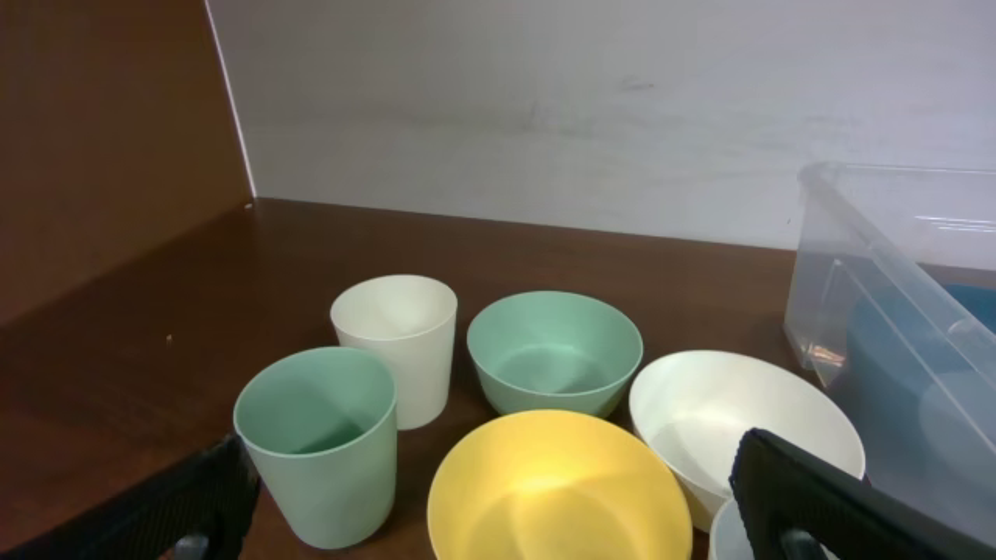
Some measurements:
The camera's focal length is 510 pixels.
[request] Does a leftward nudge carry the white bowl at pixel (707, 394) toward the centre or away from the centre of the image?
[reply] toward the centre
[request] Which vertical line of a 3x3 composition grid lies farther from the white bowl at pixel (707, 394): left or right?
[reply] left
